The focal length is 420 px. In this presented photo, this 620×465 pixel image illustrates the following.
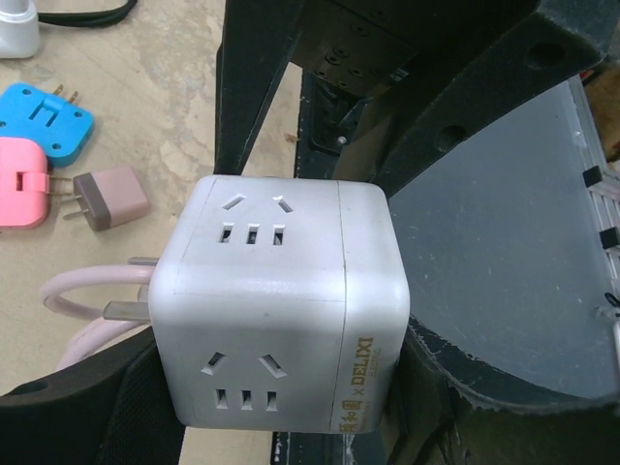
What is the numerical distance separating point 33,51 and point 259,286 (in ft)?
1.269

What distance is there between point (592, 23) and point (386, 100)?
0.221 ft

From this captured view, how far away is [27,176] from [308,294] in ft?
0.990

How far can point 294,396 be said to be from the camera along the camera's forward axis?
0.103 meters

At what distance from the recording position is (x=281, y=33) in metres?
0.102

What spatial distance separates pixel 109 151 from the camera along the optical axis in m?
0.362

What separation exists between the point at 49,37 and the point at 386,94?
1.228 feet

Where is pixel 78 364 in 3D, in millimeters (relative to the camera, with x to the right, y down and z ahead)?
(-48, 27, 86)

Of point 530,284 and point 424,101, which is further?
point 530,284

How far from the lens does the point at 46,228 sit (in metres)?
0.317

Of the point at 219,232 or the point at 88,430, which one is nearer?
the point at 88,430

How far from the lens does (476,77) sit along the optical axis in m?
0.101

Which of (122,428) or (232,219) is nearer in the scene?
(122,428)

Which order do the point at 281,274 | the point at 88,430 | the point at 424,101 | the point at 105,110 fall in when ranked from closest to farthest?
the point at 88,430 → the point at 281,274 → the point at 424,101 → the point at 105,110

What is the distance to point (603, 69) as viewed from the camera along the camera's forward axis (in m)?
1.414

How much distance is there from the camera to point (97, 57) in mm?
392

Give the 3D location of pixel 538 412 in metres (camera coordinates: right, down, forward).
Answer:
(0.026, 0.021, 0.047)

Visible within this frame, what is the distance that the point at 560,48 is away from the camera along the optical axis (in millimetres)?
90

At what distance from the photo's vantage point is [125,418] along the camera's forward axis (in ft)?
0.266

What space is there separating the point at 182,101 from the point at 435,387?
401 mm

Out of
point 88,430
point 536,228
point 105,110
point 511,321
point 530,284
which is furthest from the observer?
point 536,228

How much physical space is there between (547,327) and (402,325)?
20.04 inches

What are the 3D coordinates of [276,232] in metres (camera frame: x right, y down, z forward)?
(-0.008, 0.000, 0.104)
